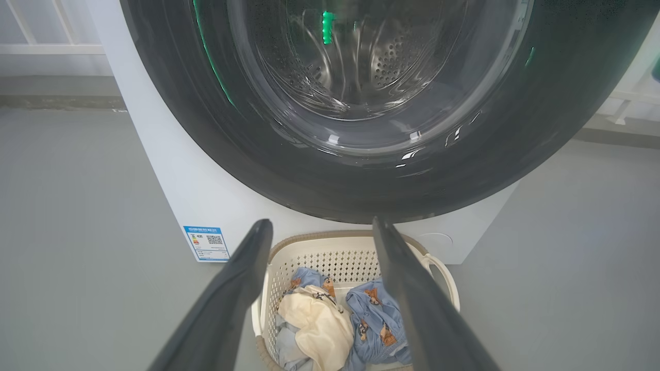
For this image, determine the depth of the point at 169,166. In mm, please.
361 mm
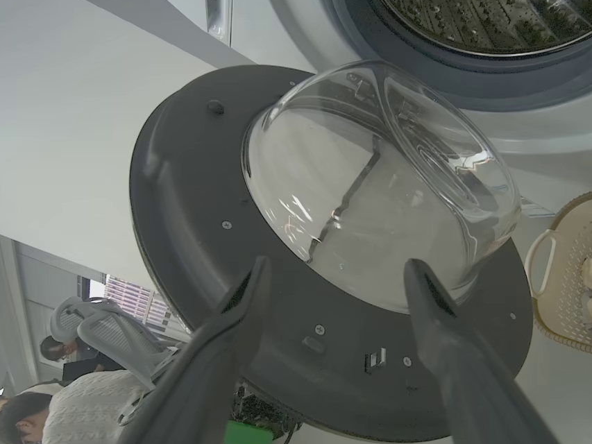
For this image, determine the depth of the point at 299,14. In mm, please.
395 mm
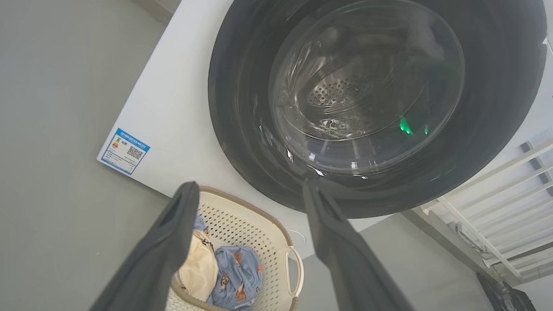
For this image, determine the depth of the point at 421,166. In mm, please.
476 mm
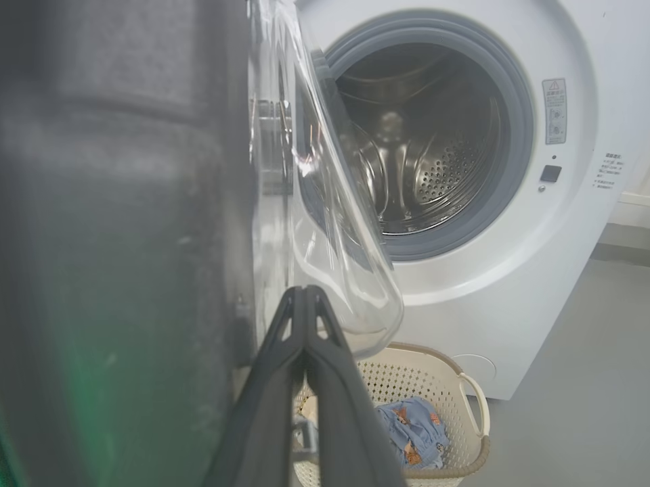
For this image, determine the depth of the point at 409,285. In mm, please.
552 mm
